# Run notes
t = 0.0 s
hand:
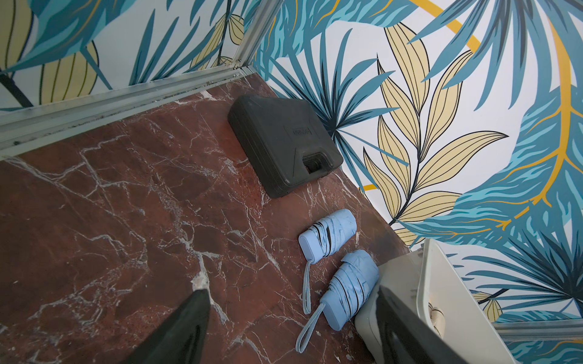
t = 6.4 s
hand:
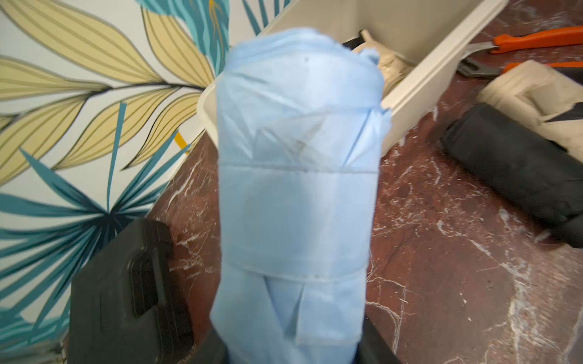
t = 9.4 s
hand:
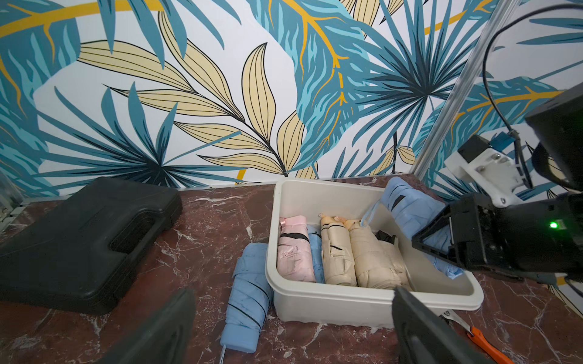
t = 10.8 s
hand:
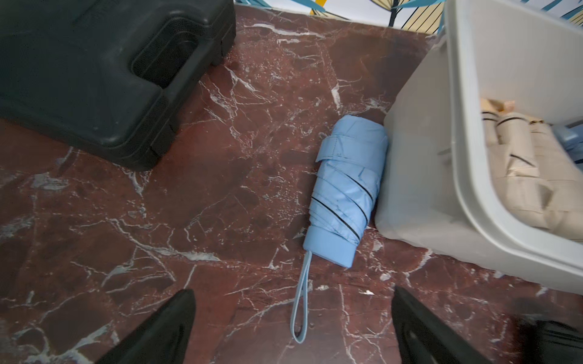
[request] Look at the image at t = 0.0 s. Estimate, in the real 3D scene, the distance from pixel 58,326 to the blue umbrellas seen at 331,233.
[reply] 0.360 m
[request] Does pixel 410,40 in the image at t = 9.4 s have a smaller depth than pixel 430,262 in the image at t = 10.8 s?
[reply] no
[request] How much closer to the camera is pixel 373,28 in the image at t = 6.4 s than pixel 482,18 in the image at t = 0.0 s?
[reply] 0.076 m
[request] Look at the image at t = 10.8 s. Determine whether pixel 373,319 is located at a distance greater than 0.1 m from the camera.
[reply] yes
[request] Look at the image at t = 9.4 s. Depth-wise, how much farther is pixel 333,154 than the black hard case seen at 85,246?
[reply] 0.349 m
